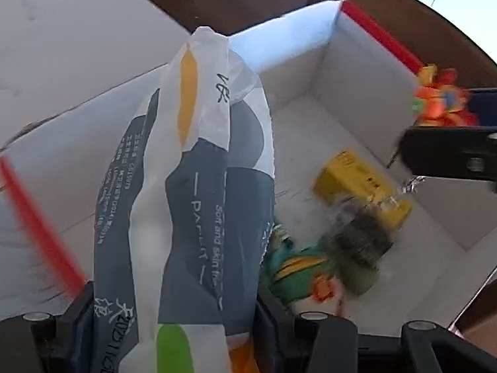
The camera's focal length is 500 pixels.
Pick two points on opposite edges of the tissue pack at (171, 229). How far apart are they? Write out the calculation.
Real size ≈ 4.4 cm
Endpoints: (93, 226), (270, 233)
Size in pixels = √((270 - 93)² + (233 - 226)²) = 177 px
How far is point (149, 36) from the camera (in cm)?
47.2
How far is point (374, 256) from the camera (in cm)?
30.4
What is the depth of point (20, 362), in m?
0.08
